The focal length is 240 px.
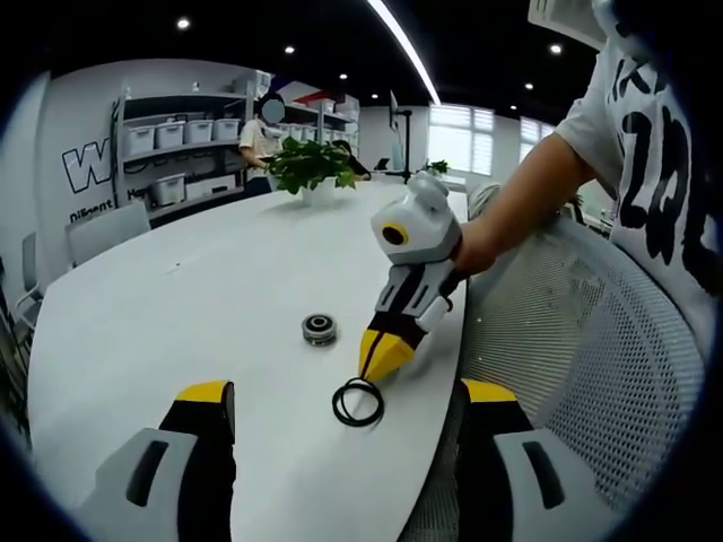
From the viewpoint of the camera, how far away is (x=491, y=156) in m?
4.380

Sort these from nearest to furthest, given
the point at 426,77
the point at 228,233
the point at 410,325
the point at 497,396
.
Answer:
the point at 497,396
the point at 410,325
the point at 228,233
the point at 426,77

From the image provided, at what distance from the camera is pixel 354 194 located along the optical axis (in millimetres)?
1240

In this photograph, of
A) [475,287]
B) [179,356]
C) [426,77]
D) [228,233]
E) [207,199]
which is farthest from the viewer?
[426,77]

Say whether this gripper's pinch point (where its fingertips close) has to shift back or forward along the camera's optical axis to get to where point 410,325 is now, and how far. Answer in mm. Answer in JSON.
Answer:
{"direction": "forward", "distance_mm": 87}

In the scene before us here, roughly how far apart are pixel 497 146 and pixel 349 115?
11.135ft

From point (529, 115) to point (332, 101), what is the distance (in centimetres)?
445.5

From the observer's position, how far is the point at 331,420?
18.8cm

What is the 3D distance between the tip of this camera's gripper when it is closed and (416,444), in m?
0.110

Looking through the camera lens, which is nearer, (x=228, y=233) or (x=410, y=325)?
(x=410, y=325)

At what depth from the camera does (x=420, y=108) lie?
4599 millimetres

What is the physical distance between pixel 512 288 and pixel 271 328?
0.336m

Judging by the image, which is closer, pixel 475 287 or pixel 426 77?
pixel 475 287

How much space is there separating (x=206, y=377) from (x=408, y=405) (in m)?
0.217

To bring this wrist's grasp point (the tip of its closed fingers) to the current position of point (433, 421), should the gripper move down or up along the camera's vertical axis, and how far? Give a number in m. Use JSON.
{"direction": "down", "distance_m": 0.076}

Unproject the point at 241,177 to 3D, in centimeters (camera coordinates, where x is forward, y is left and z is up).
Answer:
(255.8, 144.8, 123.0)

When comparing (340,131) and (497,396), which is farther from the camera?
(340,131)

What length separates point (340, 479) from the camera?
0.451 ft

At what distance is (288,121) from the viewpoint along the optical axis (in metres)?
3.099

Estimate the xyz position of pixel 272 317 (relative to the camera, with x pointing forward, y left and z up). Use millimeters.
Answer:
(314, 117, -57)

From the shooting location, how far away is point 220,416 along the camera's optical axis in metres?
0.071

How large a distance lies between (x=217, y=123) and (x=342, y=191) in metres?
1.638

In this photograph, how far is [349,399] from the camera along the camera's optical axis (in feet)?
0.688

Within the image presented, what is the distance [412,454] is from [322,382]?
115mm

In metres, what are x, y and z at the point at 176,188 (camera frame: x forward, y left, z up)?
(1.683, 1.714, 0.840)

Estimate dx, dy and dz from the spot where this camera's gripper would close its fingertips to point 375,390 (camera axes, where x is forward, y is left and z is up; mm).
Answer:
(102, -14, -54)

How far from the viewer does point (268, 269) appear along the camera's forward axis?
444 mm
